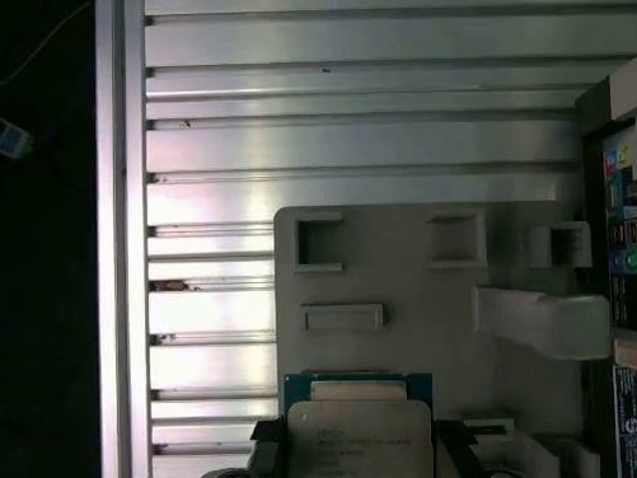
shallower of the cpu at [361, 463] and the surface at [519, 471]	the cpu at [361, 463]
the surface at [168, 0] distance to camera	38 centimeters
estimated depth of the surface at [235, 197]	37 centimeters
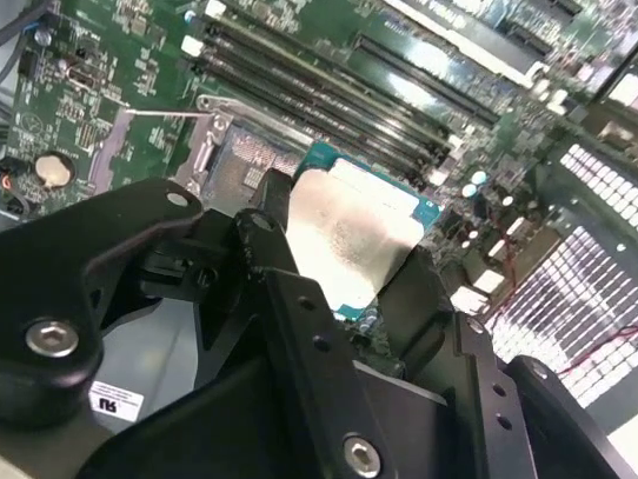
shallower of the cpu at [350, 239] and the surface at [456, 173]	the cpu at [350, 239]
the surface at [138, 333] distance to camera	27 centimeters
estimated depth of the surface at [268, 205]	13 centimeters
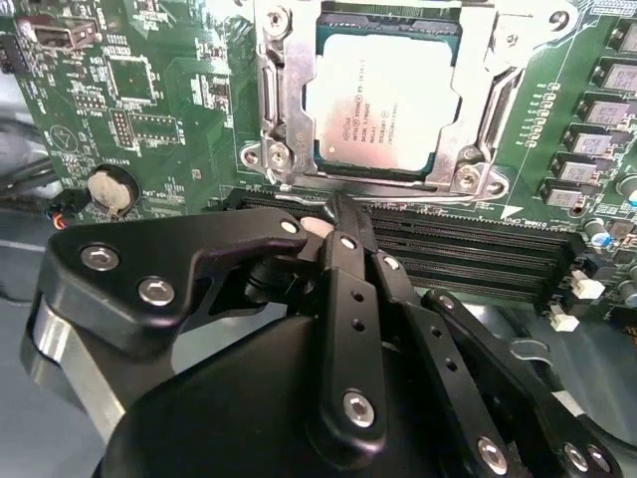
the cpu at [384, 97] distance to camera	13 centimeters
estimated depth of the surface at [169, 59]	14 centimeters
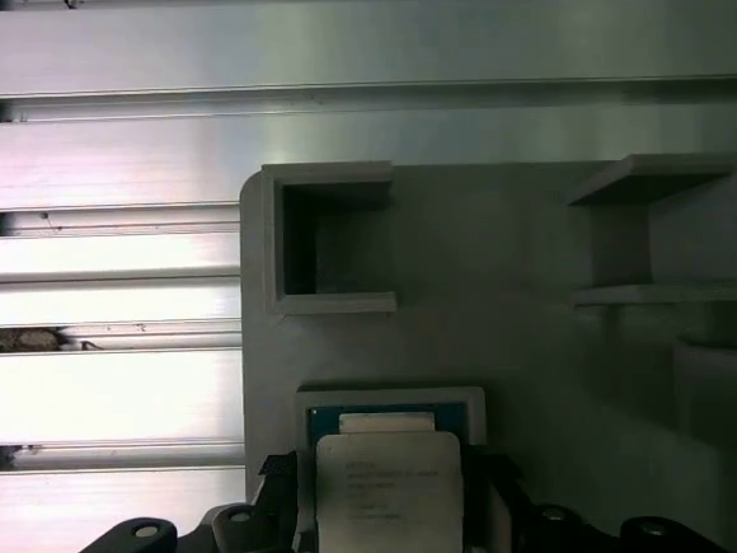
the cpu at [389, 493] distance to camera	14 centimeters
estimated depth of the surface at [268, 388]	16 centimeters
